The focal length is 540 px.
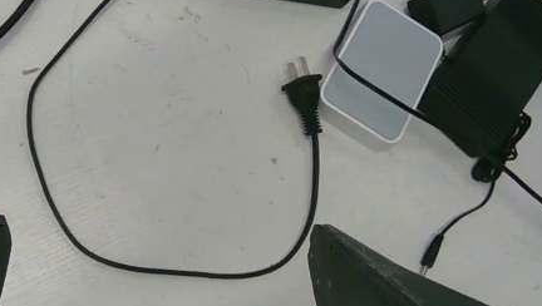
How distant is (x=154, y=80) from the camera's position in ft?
1.28

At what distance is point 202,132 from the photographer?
39.1 cm

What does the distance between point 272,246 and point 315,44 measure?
0.534ft

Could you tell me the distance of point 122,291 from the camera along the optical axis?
34.4 centimetres

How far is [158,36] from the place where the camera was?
0.40 meters

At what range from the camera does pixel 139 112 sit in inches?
14.94

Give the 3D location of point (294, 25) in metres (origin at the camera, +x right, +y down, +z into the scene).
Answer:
(0.016, -0.100, 0.438)

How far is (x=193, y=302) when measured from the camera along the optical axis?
0.36m

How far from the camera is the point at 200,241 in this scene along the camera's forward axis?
370 millimetres

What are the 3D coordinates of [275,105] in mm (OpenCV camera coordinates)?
(2, -35, 415)

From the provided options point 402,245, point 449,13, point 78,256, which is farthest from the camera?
point 449,13

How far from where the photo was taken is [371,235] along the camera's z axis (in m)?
0.41

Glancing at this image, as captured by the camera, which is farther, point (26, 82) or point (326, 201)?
point (326, 201)

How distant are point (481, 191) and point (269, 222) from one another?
17.5cm

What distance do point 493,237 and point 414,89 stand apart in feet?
0.42

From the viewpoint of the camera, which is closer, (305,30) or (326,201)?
(326,201)

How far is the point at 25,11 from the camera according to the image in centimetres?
37.0

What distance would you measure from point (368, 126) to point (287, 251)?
0.11 m

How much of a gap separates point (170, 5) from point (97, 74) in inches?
3.14

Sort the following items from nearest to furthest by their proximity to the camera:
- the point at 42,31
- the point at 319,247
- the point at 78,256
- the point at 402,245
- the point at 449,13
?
the point at 319,247 → the point at 78,256 → the point at 42,31 → the point at 402,245 → the point at 449,13

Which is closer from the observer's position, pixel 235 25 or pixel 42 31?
pixel 42 31

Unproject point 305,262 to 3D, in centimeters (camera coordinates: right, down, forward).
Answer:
(2.3, 7.8, 39.1)

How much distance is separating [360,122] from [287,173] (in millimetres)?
64
